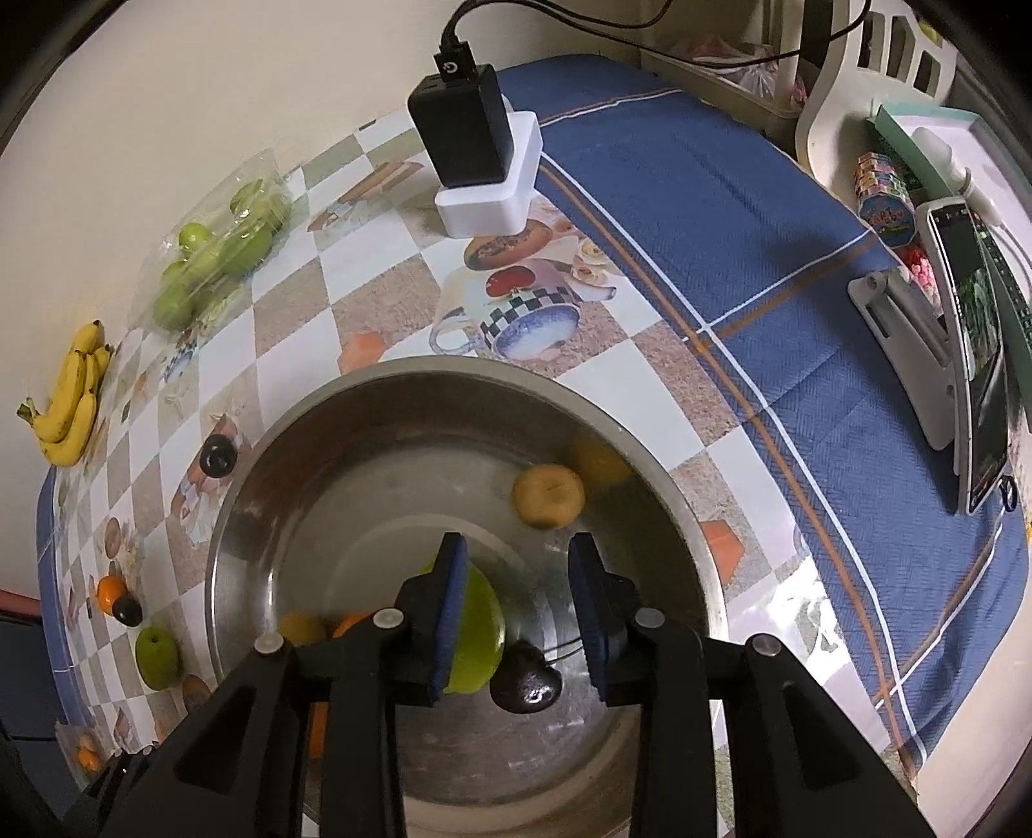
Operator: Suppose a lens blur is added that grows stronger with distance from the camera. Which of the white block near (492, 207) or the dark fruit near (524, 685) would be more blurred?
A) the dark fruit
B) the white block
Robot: B
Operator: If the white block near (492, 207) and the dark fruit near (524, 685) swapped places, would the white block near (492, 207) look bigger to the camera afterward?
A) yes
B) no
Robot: A
